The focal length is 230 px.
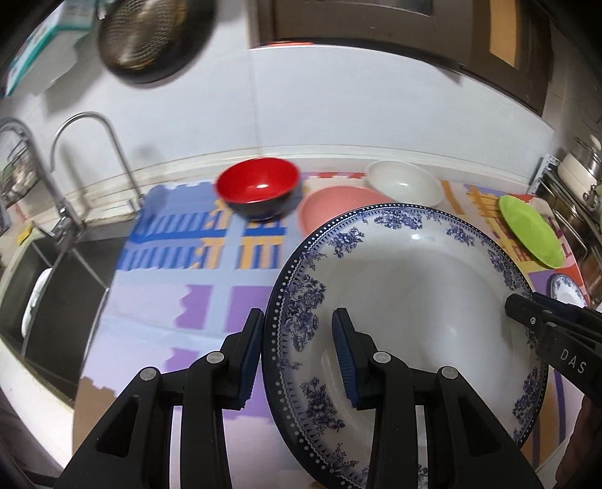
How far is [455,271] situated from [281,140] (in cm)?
32.7

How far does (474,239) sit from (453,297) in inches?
2.20

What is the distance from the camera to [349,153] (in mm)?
372

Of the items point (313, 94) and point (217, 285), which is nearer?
point (217, 285)

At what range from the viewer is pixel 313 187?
364 mm

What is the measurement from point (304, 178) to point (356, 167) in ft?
0.31

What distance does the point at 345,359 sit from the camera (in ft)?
0.29

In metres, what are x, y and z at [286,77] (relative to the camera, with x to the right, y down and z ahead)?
(-0.018, -0.267, 0.271)

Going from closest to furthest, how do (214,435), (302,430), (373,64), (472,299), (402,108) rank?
(214,435) → (302,430) → (472,299) → (373,64) → (402,108)

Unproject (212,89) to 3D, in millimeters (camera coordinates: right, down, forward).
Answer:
(-135, -260, 275)

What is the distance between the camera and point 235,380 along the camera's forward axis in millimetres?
70

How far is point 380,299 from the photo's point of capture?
0.15 m

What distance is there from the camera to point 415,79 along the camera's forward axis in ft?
0.84

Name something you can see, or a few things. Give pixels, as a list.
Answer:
- big blue-patterned plate [406,301]

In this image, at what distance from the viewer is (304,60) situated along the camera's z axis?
0.25m

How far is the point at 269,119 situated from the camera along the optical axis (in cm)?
32.6

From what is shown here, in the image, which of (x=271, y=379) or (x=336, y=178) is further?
(x=336, y=178)

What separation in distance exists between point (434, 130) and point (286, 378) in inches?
17.50
